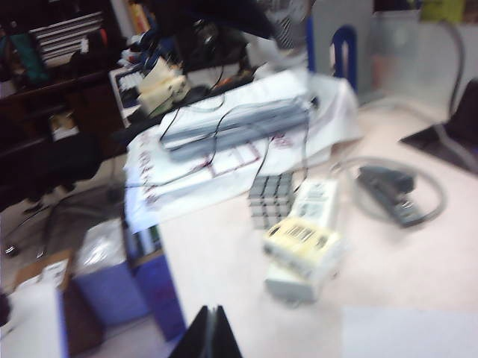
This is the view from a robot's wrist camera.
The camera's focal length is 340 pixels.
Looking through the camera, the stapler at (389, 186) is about 45.3 centimetres away.
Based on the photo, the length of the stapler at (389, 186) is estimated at 10.3 centimetres.
